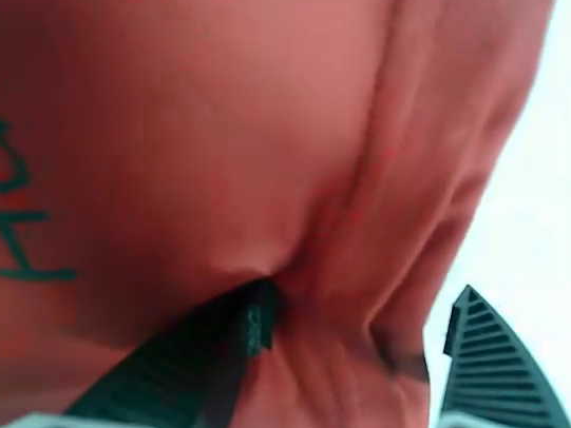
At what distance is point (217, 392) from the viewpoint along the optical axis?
0.098 metres

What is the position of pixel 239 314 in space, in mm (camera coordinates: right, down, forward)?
(-11, 24, 115)

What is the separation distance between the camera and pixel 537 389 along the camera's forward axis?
8.9cm

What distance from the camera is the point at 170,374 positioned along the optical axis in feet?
0.306

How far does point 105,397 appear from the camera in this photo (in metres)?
0.086

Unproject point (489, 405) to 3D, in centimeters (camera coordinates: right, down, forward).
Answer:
(3.7, 3.5, 8.6)

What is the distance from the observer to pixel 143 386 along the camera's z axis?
89 mm

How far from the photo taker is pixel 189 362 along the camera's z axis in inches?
3.83

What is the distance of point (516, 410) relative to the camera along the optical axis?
0.278ft

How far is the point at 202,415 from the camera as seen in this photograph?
0.086 meters

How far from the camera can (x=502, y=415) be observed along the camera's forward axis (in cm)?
8.4

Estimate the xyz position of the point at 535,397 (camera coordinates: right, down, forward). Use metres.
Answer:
(0.046, 0.034, 0.087)
